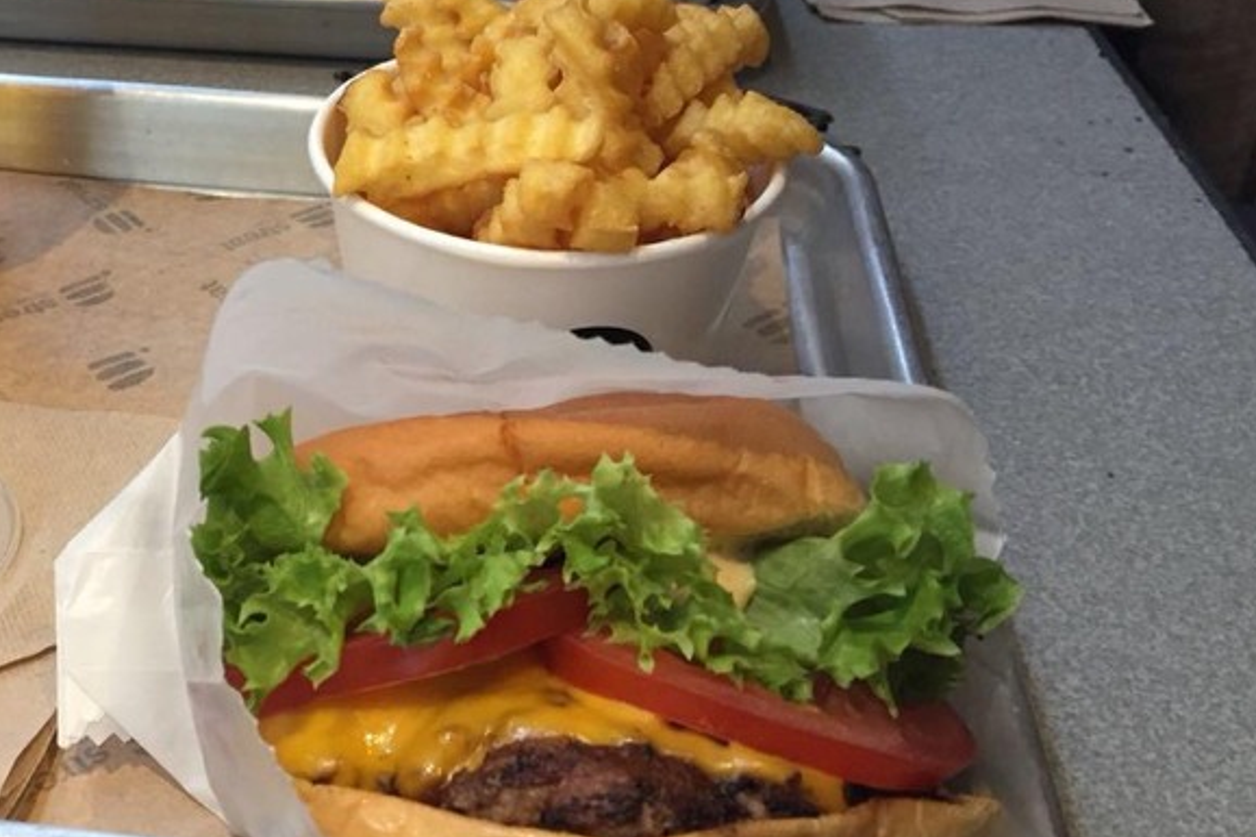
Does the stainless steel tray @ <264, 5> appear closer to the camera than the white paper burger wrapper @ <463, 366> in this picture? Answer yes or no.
No.
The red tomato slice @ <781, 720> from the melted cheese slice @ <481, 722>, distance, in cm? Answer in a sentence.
It comes to 4.6cm.
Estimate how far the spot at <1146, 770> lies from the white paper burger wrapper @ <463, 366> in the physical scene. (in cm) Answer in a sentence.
That's roughly 13.5cm.
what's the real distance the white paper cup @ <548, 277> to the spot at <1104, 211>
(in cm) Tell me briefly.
Roughly 20.6cm.
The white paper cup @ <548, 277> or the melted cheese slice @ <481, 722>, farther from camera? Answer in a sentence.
I'd go with the white paper cup.
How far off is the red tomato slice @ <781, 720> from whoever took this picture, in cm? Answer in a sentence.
The camera is 33.2cm from the red tomato slice @ <781, 720>.
